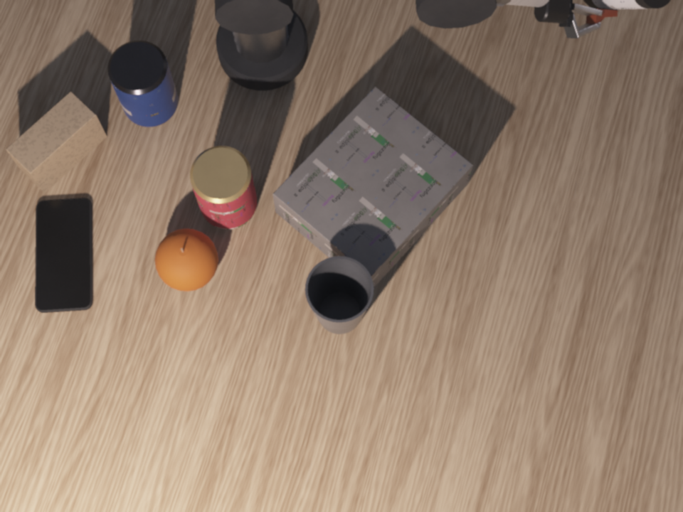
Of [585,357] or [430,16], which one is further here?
[585,357]

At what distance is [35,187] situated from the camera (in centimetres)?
154.3

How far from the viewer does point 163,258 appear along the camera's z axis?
1.446 metres

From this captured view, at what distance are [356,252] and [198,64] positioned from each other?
36.1cm

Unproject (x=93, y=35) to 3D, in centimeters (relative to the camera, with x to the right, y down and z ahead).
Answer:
(-33.4, -29.8, 160.5)

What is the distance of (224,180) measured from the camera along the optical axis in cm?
142.8

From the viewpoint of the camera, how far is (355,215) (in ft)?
4.769

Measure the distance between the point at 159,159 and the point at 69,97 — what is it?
13.9 cm

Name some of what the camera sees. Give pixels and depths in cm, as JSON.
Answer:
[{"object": "can", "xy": [224, 187], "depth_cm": 142.5}, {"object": "box", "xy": [373, 185], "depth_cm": 146.5}]

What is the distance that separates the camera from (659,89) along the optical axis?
5.185 ft

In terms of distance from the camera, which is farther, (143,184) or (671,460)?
(143,184)

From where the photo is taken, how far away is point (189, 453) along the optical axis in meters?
1.444

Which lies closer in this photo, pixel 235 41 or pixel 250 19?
pixel 250 19

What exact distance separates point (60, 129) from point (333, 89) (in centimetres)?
35.9

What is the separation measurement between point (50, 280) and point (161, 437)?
0.245m

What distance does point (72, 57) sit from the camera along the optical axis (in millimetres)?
1596

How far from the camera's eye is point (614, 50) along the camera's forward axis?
1.597 meters

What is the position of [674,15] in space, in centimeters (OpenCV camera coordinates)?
(45.0, -32.6, 161.2)
